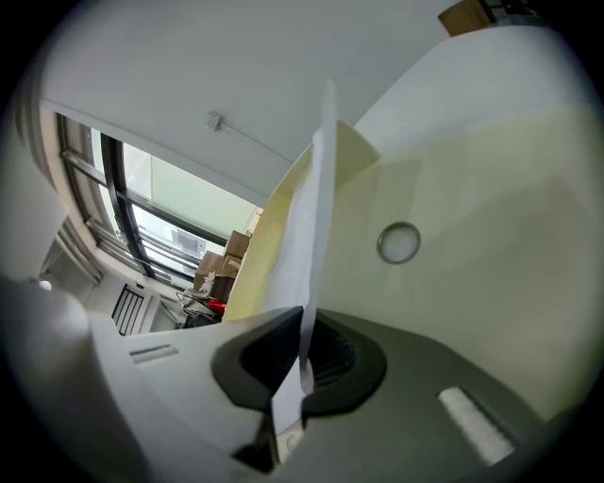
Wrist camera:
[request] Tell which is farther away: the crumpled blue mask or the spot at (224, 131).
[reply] This image doesn't seem to have a crumpled blue mask in it.
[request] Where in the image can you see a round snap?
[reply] (398, 242)
